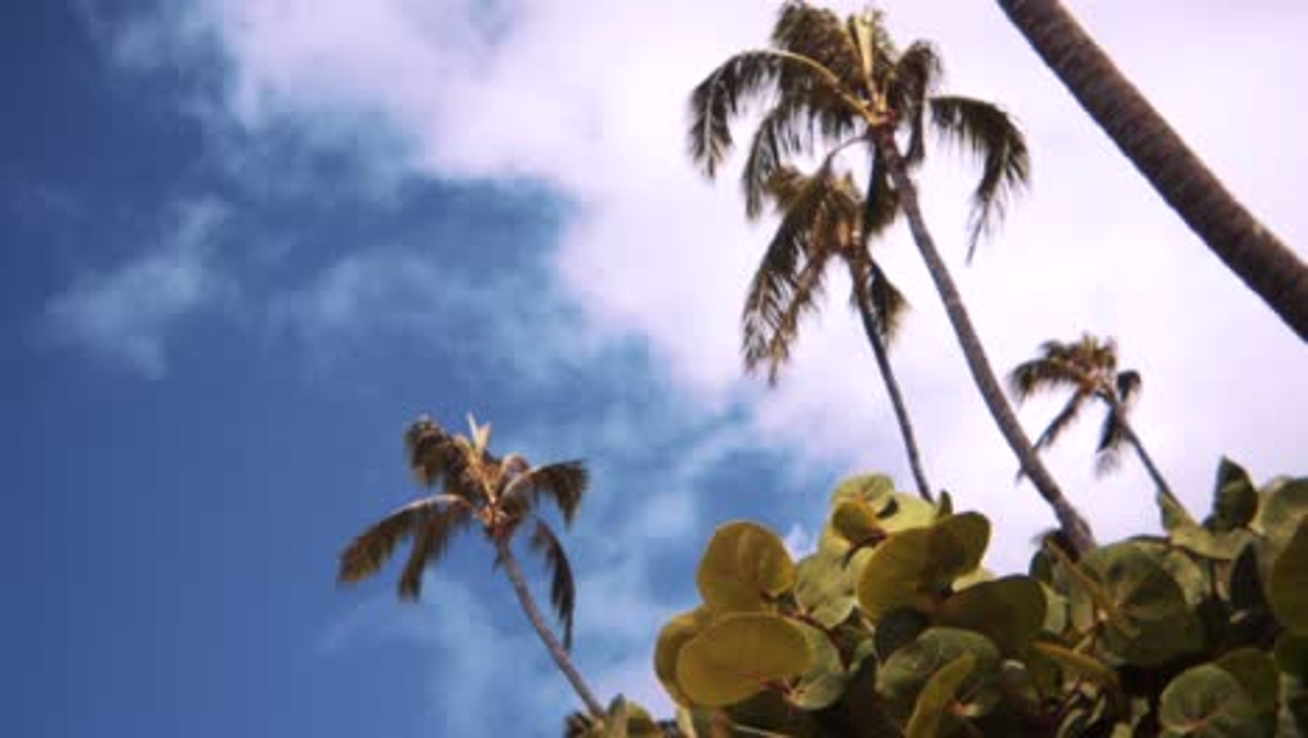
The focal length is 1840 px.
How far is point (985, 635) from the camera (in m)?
2.493
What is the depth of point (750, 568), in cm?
252.3
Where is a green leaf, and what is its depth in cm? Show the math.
Pixel: (739, 658)
Edge pixels: (677, 677), (803, 635)
Size in the image = √((803 - 677)² + (677 - 635)²) = 133 px
Real size ≈ 18.0 cm
Distance from the camera = focal length × real size / size in the image = 1840 × 18.0 / 133 = 249.0 cm
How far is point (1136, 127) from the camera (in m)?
3.478
